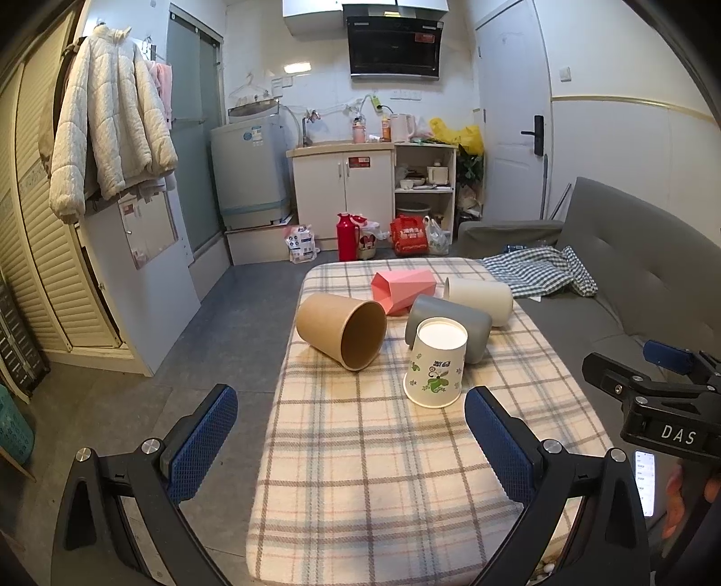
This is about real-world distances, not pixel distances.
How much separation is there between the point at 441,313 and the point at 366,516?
0.804 ft

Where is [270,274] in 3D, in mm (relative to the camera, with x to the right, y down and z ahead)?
(-556, -234, 1863)

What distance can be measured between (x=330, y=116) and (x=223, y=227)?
1.272 m

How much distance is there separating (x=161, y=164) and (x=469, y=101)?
2371 mm

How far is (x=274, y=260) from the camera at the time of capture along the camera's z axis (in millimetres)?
2058

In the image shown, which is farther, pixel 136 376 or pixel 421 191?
pixel 421 191

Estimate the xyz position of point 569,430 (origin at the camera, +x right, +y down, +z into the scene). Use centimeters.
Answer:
(25.7, 14.2, 22.4)

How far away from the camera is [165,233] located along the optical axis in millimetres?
1178

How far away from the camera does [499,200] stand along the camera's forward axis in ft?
5.850

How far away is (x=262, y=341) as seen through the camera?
1.254 meters

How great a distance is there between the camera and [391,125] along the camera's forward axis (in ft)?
5.786

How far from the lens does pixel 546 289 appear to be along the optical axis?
81.7cm

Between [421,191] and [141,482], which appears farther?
[421,191]

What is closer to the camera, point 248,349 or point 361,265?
point 361,265

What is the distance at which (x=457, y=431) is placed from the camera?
0.852ft

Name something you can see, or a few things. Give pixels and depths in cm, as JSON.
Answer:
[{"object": "grey cup", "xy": [476, 332], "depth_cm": 30.7}, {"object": "plaid-covered table", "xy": [383, 473], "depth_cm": 22.8}, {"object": "cream cup", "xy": [480, 295], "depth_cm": 36.9}, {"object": "pink box", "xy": [403, 289], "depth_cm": 42.5}, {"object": "brown paper cup", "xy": [343, 330], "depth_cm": 30.1}]

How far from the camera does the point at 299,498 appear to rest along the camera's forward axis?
8.21 inches

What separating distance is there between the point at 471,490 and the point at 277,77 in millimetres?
2692
